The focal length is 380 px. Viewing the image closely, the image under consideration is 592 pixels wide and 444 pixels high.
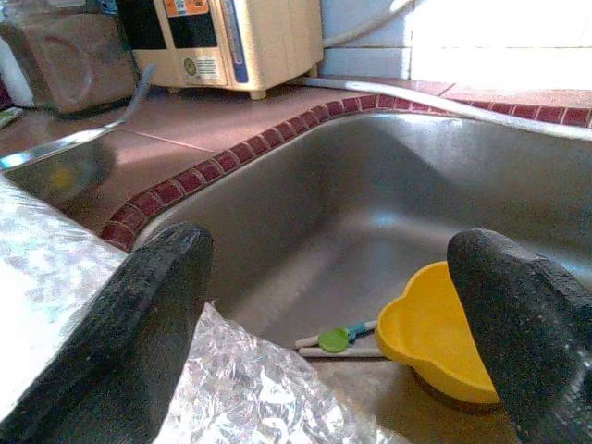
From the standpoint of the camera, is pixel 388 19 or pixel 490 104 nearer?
pixel 490 104

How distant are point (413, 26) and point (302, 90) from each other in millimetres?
148

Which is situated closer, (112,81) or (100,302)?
(100,302)

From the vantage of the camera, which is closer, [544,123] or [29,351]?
[29,351]

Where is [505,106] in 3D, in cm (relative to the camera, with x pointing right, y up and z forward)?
(19.8, 10.2, 34.4)

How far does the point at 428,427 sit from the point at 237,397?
23.1 centimetres

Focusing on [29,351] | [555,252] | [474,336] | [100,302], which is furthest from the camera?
[555,252]

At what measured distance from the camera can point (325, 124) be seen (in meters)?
0.40

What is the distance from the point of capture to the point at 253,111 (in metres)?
0.41

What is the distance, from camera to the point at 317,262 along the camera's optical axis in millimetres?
407

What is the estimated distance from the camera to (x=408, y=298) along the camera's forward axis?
0.28 metres

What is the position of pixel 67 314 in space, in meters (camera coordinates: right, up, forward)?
(-0.077, -0.034, 0.122)

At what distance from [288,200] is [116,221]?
17.4cm

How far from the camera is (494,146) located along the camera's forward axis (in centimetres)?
34.5

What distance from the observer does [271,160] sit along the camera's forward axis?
1.124ft

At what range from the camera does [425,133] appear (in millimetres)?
381

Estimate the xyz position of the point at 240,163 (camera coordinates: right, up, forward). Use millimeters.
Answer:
(-47, 45, 317)

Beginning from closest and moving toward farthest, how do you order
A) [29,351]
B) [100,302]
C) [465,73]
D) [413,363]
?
[100,302] → [29,351] → [413,363] → [465,73]

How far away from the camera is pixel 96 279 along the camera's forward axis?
134 millimetres

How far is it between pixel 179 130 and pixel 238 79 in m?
0.09

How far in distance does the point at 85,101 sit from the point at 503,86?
0.49 meters

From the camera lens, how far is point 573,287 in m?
0.07

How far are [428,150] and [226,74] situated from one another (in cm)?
23.5
